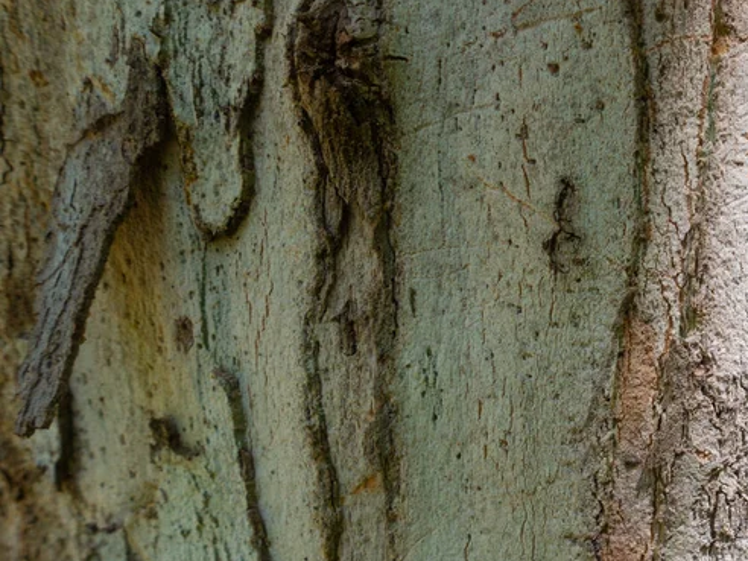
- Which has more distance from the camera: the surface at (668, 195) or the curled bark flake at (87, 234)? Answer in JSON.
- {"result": "curled bark flake at (87, 234)"}
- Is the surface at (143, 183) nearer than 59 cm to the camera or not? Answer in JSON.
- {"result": true}
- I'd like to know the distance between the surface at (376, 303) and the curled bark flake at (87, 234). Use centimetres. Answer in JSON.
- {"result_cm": 11.4}
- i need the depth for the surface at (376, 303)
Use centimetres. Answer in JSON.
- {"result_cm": 40.4}
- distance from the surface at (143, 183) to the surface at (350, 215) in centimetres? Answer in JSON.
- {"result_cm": 8.5}
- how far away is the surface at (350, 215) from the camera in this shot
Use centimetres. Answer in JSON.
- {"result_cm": 40.1}
